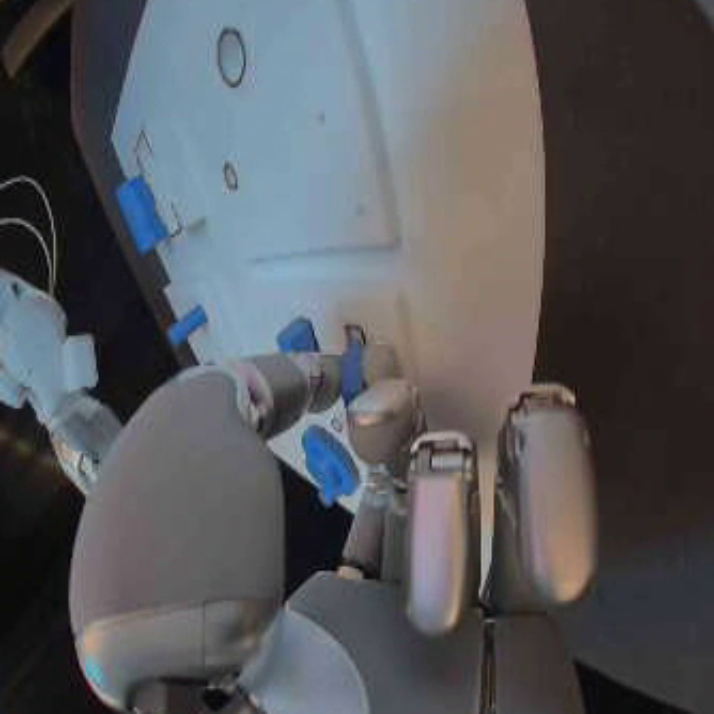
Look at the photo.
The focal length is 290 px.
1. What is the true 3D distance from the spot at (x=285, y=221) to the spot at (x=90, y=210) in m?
0.653 meters
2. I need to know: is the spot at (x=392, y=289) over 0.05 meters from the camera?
yes
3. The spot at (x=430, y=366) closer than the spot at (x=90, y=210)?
yes
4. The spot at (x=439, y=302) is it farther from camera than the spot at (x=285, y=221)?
no
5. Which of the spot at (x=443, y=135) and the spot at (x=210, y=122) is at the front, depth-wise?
the spot at (x=443, y=135)
